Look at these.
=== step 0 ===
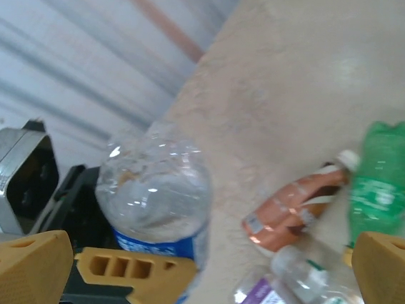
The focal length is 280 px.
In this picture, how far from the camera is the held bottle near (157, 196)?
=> 15.0 cm
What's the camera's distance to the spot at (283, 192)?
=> 34.4 cm
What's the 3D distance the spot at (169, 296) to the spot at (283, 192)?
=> 22.1 cm
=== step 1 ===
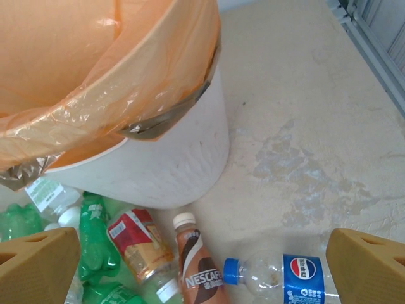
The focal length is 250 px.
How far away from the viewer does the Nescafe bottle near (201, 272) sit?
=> 30.7 cm
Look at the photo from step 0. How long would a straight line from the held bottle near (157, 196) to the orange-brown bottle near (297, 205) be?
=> 22.6 cm
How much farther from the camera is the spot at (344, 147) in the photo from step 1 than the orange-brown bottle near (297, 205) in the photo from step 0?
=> 5.0 cm
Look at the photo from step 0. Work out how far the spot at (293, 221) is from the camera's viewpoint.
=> 32.7 cm
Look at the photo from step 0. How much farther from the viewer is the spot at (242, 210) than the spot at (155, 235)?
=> 27.8 cm
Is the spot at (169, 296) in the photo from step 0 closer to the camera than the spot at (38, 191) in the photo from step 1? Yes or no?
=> yes
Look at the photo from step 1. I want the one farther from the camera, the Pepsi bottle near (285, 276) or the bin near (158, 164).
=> the Pepsi bottle
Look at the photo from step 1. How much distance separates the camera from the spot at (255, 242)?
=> 35.5 cm
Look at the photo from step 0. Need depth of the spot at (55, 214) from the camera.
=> 19.1 cm
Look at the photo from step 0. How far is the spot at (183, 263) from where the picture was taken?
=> 16.2 cm
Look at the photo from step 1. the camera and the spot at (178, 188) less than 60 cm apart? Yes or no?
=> yes
